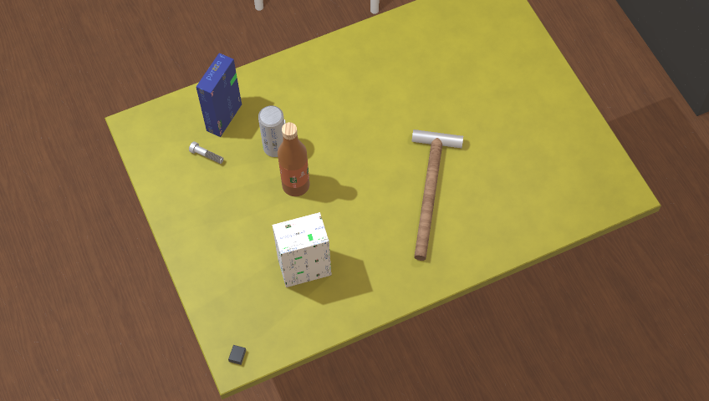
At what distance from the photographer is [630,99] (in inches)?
144.42

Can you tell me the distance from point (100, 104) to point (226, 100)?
4.203 ft

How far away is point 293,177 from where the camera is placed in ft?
7.975

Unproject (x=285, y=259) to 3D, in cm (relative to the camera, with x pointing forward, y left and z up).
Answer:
(229.0, 13.5, -11.5)

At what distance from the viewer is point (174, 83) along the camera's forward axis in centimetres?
371.7

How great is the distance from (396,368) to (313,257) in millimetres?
1030

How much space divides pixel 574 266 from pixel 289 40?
1.175 meters

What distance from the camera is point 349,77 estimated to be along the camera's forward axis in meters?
2.647

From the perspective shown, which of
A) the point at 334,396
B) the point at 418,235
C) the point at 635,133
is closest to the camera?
the point at 418,235

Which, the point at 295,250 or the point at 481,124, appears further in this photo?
the point at 481,124

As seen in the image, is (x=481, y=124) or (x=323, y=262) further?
(x=481, y=124)

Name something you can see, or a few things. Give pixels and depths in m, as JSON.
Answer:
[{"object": "box", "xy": [219, 94], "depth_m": 2.467}, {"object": "bottle", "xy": [293, 162], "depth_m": 2.380}]

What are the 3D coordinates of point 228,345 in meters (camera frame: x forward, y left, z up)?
(2.351, 0.253, -0.292)

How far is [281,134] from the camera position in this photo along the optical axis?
247.7 centimetres

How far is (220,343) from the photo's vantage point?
235.3cm

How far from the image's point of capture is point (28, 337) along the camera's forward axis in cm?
332.2

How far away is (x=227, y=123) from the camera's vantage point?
258.2 cm

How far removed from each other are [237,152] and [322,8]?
1399 mm
